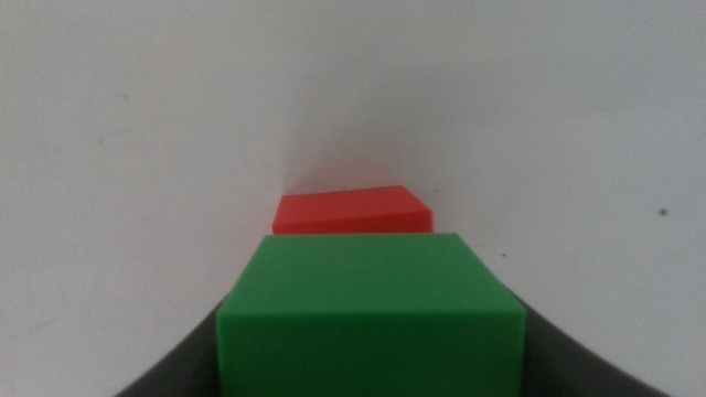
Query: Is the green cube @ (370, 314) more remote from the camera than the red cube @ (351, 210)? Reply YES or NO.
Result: NO.
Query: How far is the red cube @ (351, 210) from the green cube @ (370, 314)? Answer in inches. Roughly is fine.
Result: Approximately 3 in.
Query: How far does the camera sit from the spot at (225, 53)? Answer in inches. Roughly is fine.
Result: Around 7 in.
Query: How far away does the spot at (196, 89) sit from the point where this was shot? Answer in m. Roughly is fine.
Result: Depth: 0.18 m.
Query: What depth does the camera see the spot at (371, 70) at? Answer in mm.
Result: It's 188 mm away.
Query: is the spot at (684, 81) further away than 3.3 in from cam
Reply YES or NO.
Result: YES.
